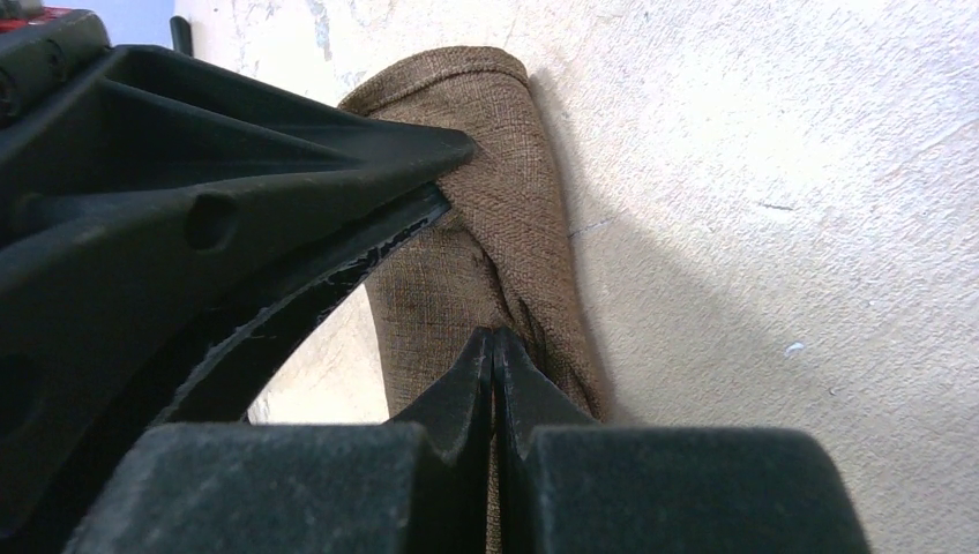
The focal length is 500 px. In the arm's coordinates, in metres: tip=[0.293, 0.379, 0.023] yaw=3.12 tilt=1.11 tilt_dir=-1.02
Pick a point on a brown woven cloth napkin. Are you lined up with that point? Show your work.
Brown woven cloth napkin: pixel (480, 274)
Spot straight below the gripper: (521, 332)
Gap right in the image ≈ 0.002 m
Gap up in the image ≈ 0.019 m
Image right, in the arm's axes = (cos(yaw), sin(yaw)) = (cos(3.12), sin(3.12)) = (-1.000, 0.022)
Image up, in the arm's axes = (-sin(yaw), cos(yaw)) = (-0.022, -1.000)
Move = gap right · image right + gap up · image up = 0.002 · (-1.000, 0.022) + 0.019 · (-0.022, -1.000) = (-0.002, -0.019) m
Target = tip + move = (0.293, 0.379) + (-0.002, -0.019) = (0.291, 0.360) m
Length of the move = √((-0.002)² + (-0.019)²) = 0.019 m
Lined up (within 0.02 m)? 0.019 < 0.02, so yes
